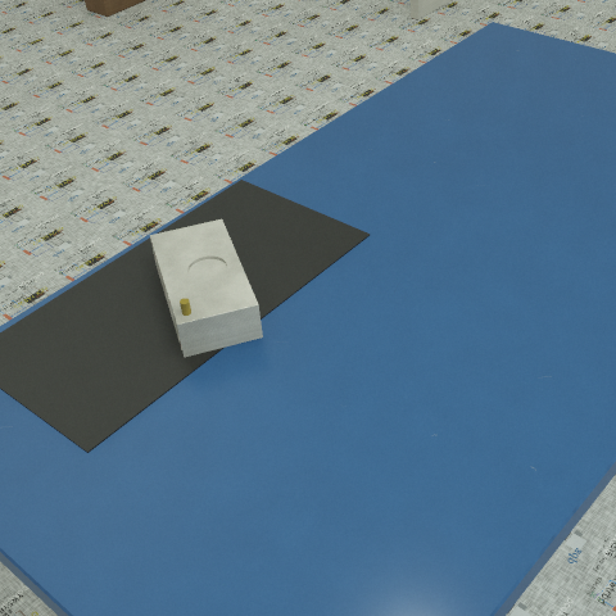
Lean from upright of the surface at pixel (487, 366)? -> 90°
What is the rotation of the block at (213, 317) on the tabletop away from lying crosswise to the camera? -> 73°
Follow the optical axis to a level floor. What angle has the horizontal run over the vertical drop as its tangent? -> 50°
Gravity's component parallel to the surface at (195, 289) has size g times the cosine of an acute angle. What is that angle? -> 90°
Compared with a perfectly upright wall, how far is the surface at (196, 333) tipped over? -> 0°
